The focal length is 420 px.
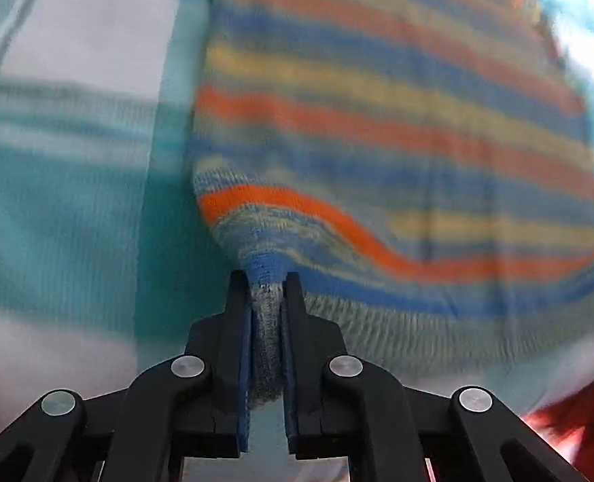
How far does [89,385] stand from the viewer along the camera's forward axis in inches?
4.94

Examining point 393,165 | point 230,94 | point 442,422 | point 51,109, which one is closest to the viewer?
point 442,422

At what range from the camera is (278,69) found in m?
0.194

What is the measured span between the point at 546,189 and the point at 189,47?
0.848 ft

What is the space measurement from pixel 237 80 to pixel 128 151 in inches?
2.45

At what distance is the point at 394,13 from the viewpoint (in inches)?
9.67

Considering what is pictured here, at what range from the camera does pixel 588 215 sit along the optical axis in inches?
11.61

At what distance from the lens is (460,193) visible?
226mm

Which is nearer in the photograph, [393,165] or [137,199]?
[137,199]

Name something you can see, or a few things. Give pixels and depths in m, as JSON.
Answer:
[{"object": "striped sweater", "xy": [375, 108], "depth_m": 0.215}]

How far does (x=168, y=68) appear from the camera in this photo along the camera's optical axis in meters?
0.172

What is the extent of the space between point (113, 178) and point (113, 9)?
3.55 inches

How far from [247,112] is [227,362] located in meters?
0.126

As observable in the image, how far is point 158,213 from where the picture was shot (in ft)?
0.513

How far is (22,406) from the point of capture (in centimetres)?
11.5

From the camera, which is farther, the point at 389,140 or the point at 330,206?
the point at 389,140

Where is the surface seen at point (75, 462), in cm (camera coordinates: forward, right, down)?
(6.1, -3.8, 4.2)

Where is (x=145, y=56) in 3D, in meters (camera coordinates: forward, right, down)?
(0.169, -0.069, -0.083)
